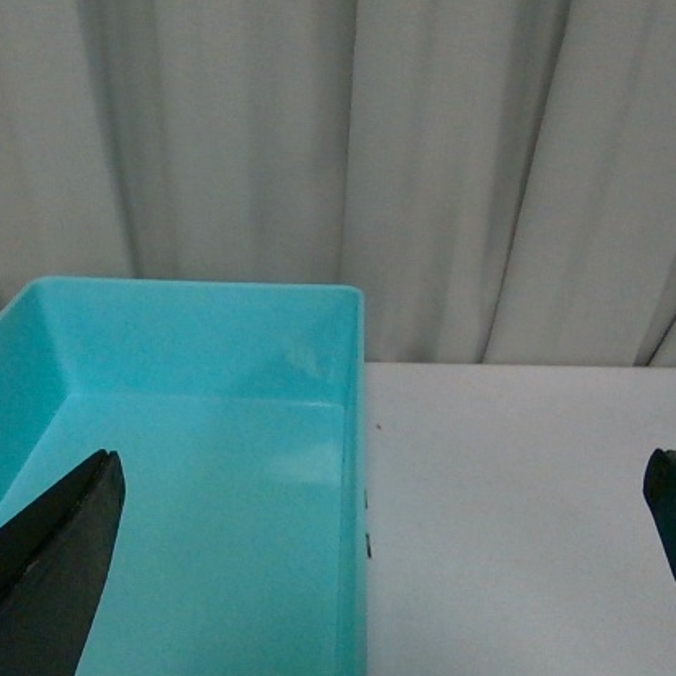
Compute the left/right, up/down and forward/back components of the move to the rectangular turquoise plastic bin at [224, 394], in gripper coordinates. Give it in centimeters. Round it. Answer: Shift 8 centimetres to the left, 24 centimetres down and 34 centimetres forward.
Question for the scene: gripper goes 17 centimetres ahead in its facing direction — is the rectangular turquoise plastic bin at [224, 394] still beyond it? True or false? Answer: True.
